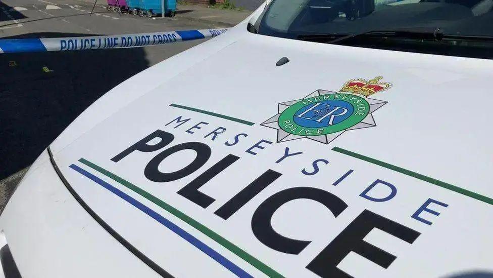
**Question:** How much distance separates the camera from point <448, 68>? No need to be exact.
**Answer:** That's 199 cm.

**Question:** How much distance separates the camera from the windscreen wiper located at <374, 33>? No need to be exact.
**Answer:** That's 227 cm.

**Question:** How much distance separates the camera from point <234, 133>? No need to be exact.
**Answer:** That's 195 cm.

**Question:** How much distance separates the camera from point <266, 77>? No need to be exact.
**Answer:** That's 223 cm.

